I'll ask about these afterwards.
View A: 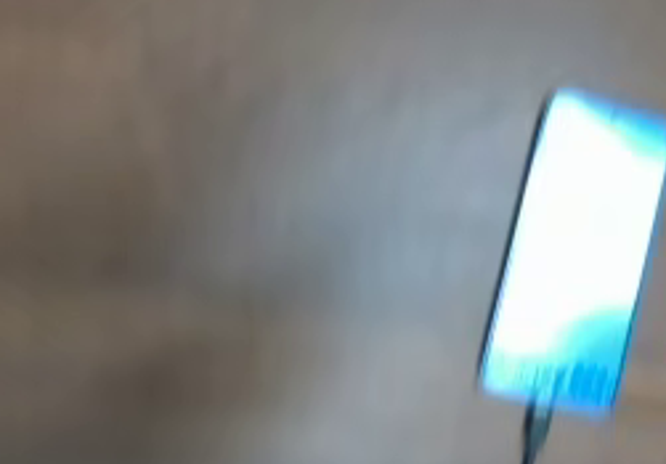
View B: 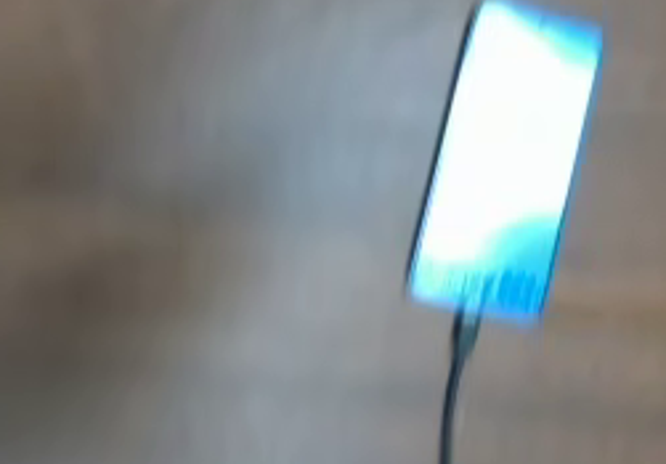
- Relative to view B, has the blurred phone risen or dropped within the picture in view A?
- dropped
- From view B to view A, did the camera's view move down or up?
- up
